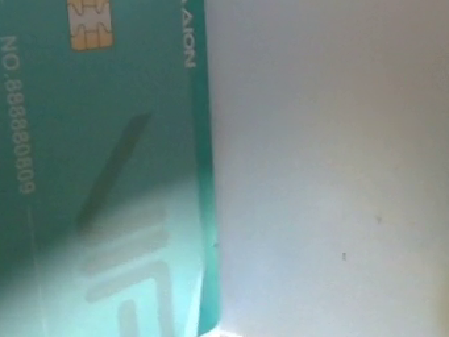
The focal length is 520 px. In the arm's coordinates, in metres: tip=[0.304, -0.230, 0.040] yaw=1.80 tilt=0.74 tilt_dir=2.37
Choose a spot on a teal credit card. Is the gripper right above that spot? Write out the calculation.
Teal credit card: at (69, 174)
Where the gripper would land: (142, 254)
Offset right in the picture ≈ -0.017 m
Offset up in the picture ≈ 0.020 m
Picture right, in the arm's axes = (cos(yaw), sin(yaw)) = (cos(1.80), sin(1.80)) = (-0.227, 0.974)
Picture up, in the arm's axes = (-sin(yaw), cos(yaw)) = (-0.974, -0.227)
Move = offset right * picture right + offset up * picture up = -0.017 * (-0.227, 0.974) + 0.020 * (-0.974, -0.227) = (-0.016, -0.021) m
Target = tip + move = (0.304, -0.230) + (-0.016, -0.021) = (0.288, -0.251) m
Distance to move = sqrt((-0.016)^2 + (-0.021)^2) = 0.026 m
Lined up (within 0.02 m)? 0.026 >= 0.02, so no
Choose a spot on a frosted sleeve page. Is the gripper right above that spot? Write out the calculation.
Frosted sleeve page: at (339, 134)
Where the gripper would land: (142, 254)
Offset right in the picture ≈ 0.022 m
Offset up in the picture ≈ 0.028 m
Picture right, in the arm's axes = (cos(yaw), sin(yaw)) = (cos(1.80), sin(1.80)) = (-0.227, 0.974)
Picture up, in the arm's axes = (-sin(yaw), cos(yaw)) = (-0.974, -0.227)
Move = offset right * picture right + offset up * picture up = 0.022 * (-0.227, 0.974) + 0.028 * (-0.974, -0.227) = (-0.032, 0.015) m
Target = tip + move = (0.304, -0.230) + (-0.032, 0.015) = (0.272, -0.215) m
Distance to move = sqrt((-0.032)^2 + 0.015^2) = 0.035 m
Lined up (within 0.02 m)? 0.035 >= 0.02, so no
